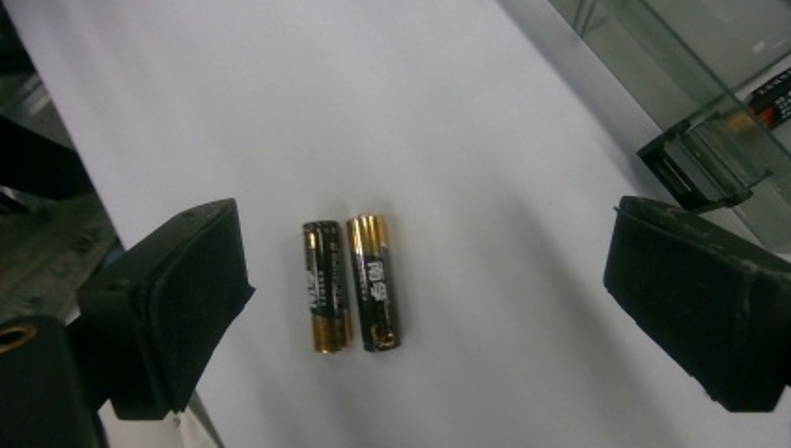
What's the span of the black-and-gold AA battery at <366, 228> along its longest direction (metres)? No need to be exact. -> 0.05
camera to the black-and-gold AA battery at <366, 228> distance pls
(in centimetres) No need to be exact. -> 15
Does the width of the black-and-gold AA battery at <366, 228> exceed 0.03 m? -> nope
